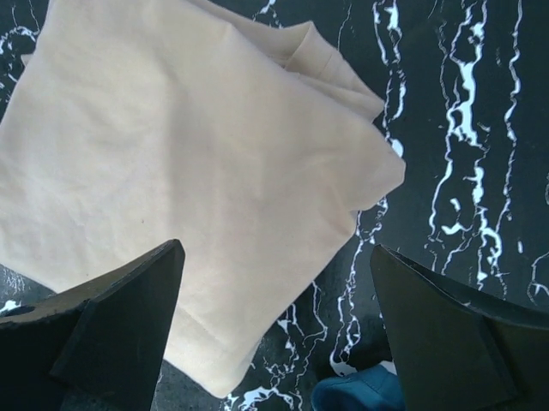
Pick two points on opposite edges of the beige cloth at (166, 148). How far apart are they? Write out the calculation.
Actual size ~ 22.0 cm
Opposite edges: (29, 63), (334, 253)
Apparent size = sqrt((334 - 29)**2 + (253 - 63)**2) = 359 px
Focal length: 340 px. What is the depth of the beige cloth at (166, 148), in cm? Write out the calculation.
Depth = focal length * actual size / apparent size = 340 * 22.0 / 359 = 20.8 cm
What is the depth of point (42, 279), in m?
0.230
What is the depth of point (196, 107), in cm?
22.0
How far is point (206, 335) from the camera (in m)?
0.227
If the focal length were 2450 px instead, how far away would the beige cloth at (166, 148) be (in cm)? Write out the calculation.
Depth = focal length * actual size / apparent size = 2450 * 22.0 / 359 = 150.1 cm
